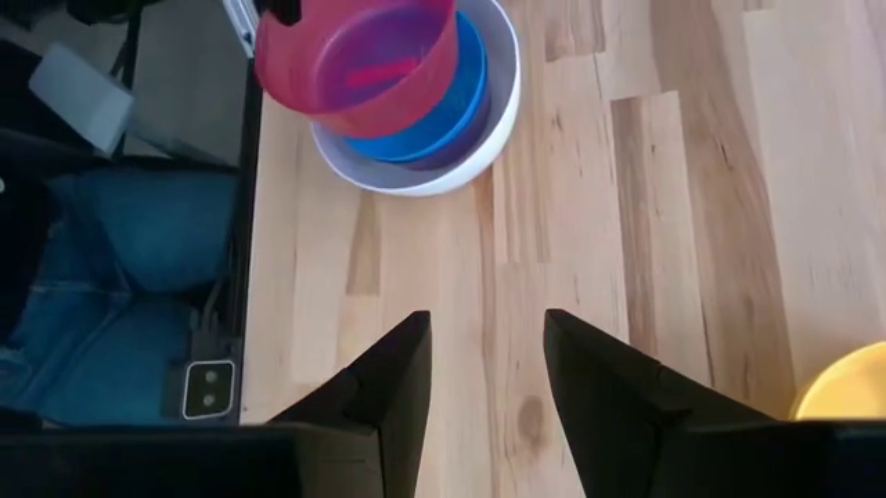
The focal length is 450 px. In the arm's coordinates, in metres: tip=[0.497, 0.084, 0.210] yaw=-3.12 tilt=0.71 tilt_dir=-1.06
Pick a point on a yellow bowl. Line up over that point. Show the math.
Yellow bowl: pixel (846, 385)
Going straight down, the gripper lands at: (591, 351)
Gap right in the picture ≈ 0.134 m
Gap up in the picture ≈ -0.020 m
Picture right, in the arm's axes = (cos(yaw), sin(yaw)) = (cos(-3.12), sin(-3.12)) = (-1.000, -0.022)
Picture up, in the arm's axes = (-sin(yaw), cos(yaw)) = (0.022, -1.000)
Move = gap right · picture right + gap up · picture up = 0.134 · (-1.000, -0.022) + (-0.020) · (0.022, -1.000) = (-0.134, 0.017) m
Goal = tip + move = (0.497, 0.084) + (-0.134, 0.017) = (0.363, 0.101) m
Distance to move = √((-0.134)² + 0.017²) = 0.135 m
Lined up already (within 0.02 m)? 0.135 ≥ 0.02, so no
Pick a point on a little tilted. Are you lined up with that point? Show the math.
Little tilted: pixel (363, 62)
Going straight down, the gripper lands at: (591, 351)
Gap right in the picture ≈ -0.115 m
Gap up in the picture ≈ 0.176 m
Picture right, in the arm's axes = (cos(yaw), sin(yaw)) = (cos(-3.12), sin(-3.12)) = (-1.000, -0.022)
Picture up, in the arm's axes = (-sin(yaw), cos(yaw)) = (0.022, -1.000)
Move = gap right · picture right + gap up · picture up = -0.115 · (-1.000, -0.022) + 0.176 · (0.022, -1.000) = (0.119, -0.173) m
Goal = tip + move = (0.497, 0.084) + (0.119, -0.173) = (0.616, -0.089) m
Distance to move = √(0.119² + (-0.173)²) = 0.210 m
Lined up (within 0.02 m)? 0.210 ≥ 0.02, so no
